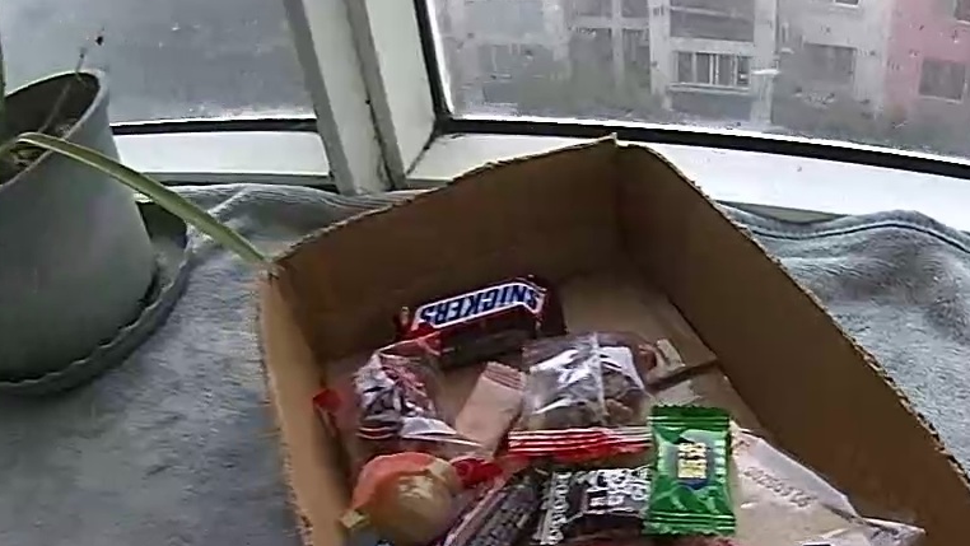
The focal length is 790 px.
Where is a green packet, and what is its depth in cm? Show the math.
Position in the image: (691, 471)
Endpoints: (649, 470), (735, 470)
Apparent span = 735 - 649 = 86 px
Actual span ≈ 2.5 cm
Distance = focal length · actual span / apparent span = 790 · 2.5 / 86 = 23.0 cm
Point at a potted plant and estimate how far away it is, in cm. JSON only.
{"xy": [50, 265], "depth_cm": 30.8}
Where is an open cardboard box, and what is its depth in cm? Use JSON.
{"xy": [896, 418], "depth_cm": 22.5}
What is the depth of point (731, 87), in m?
0.38
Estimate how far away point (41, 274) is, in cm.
30.6
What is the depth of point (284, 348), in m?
0.28
